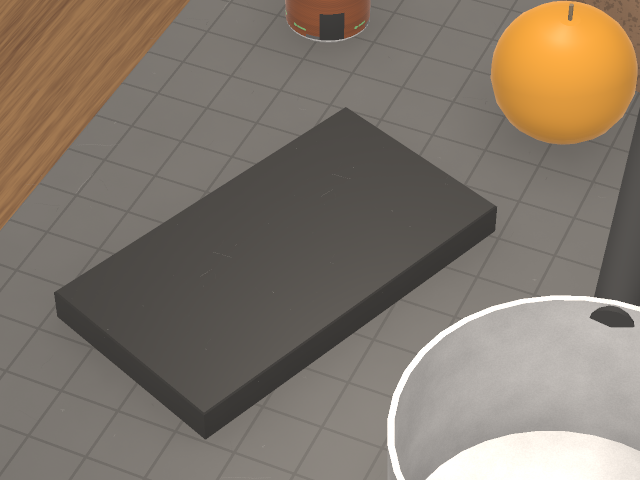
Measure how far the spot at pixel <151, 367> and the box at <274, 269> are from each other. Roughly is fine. 9 cm
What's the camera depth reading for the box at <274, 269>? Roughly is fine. 101 cm
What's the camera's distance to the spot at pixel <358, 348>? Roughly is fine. 100 cm
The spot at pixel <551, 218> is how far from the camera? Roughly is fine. 107 cm
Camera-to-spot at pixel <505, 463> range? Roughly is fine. 94 cm
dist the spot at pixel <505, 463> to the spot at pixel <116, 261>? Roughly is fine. 23 cm
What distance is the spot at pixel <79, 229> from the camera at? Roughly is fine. 106 cm
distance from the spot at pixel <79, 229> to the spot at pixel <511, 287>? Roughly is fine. 24 cm
